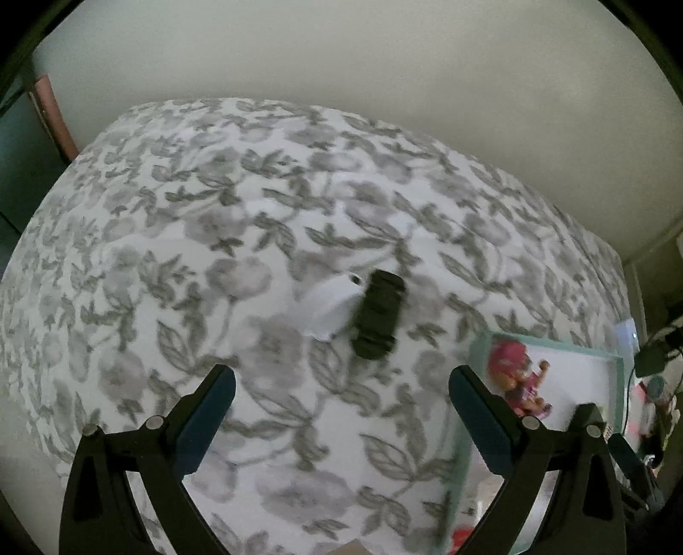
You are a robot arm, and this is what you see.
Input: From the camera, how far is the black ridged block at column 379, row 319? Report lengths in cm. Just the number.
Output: 21
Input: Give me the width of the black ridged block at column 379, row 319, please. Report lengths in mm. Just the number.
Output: 34
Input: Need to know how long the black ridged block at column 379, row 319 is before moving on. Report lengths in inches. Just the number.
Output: 3
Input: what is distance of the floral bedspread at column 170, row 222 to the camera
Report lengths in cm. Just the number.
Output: 25
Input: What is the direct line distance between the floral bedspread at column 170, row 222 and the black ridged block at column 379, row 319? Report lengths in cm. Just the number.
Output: 25
